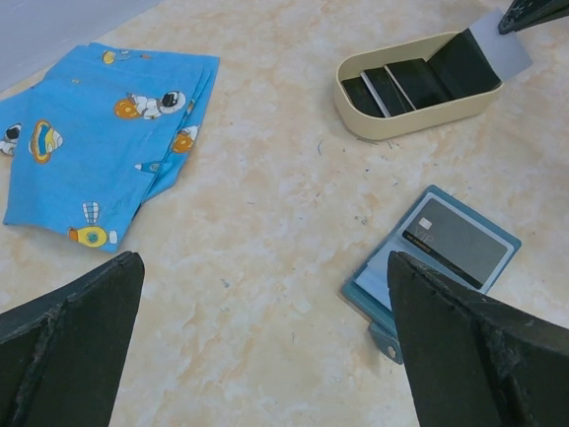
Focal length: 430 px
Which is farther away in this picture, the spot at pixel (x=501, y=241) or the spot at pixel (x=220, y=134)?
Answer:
The spot at pixel (x=220, y=134)
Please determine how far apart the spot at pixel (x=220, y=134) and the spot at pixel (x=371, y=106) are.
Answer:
Approximately 176 millimeters
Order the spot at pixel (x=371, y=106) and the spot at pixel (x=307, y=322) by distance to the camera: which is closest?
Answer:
The spot at pixel (x=307, y=322)
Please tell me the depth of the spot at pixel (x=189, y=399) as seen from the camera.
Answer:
Approximately 363 millimeters
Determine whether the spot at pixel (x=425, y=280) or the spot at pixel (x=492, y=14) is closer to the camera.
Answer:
The spot at pixel (x=425, y=280)
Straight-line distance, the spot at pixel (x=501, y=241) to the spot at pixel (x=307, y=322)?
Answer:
Approximately 204 millimeters
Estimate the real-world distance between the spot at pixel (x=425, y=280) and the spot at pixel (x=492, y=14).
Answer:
Approximately 491 millimeters
